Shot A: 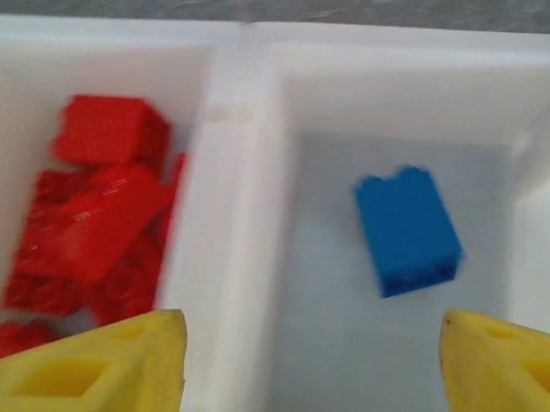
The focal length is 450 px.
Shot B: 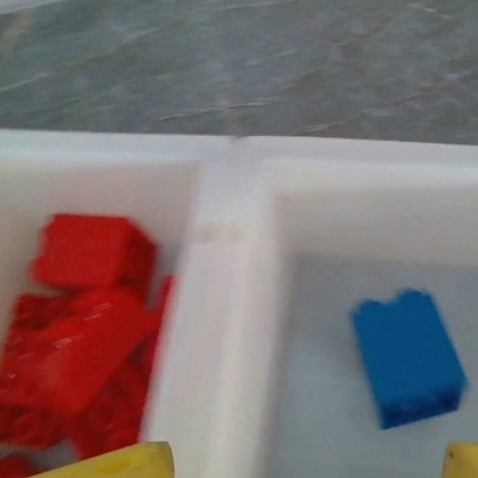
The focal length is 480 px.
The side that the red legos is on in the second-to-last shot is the left.
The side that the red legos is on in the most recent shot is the left.
